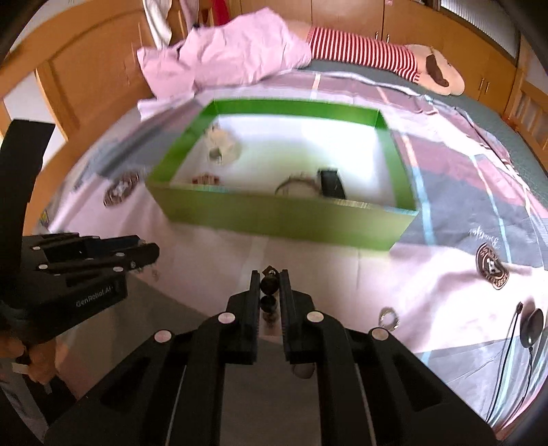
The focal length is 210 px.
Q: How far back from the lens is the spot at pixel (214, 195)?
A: 189 mm
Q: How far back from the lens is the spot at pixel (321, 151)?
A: 313 mm
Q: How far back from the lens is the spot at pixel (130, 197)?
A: 290 mm
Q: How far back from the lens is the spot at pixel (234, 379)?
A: 152 mm
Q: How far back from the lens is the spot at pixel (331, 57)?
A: 696 mm
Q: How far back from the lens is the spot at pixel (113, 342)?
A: 165 mm
